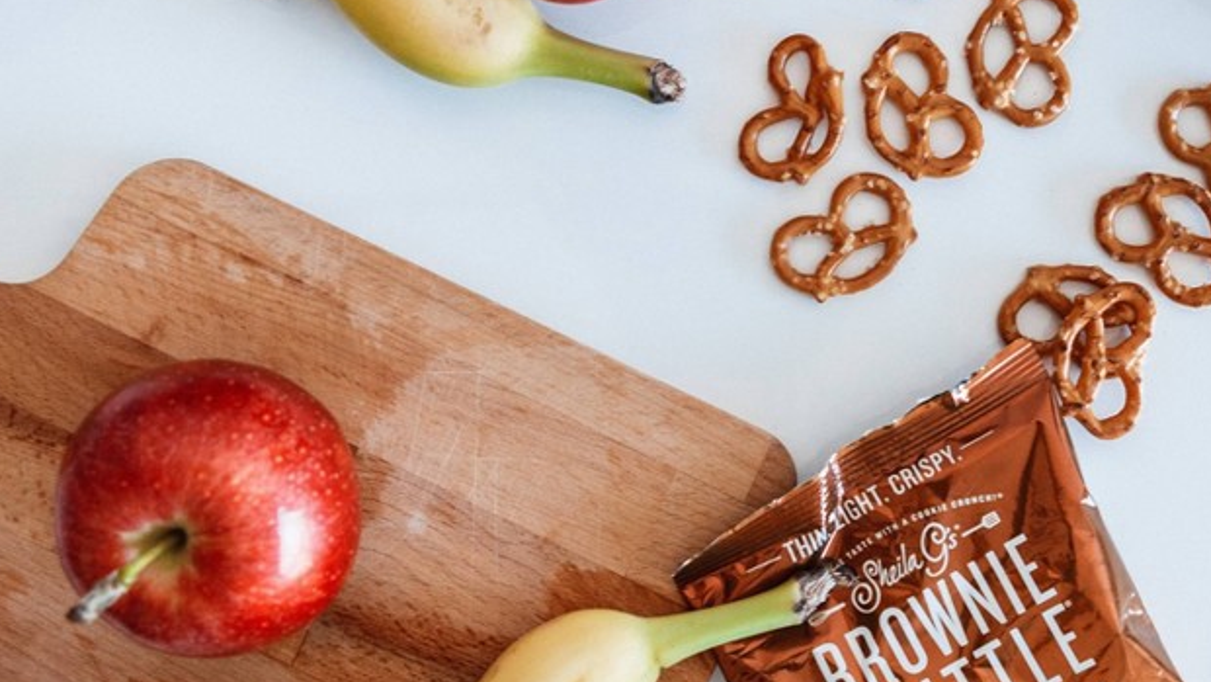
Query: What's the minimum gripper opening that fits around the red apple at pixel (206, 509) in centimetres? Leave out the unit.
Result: 7
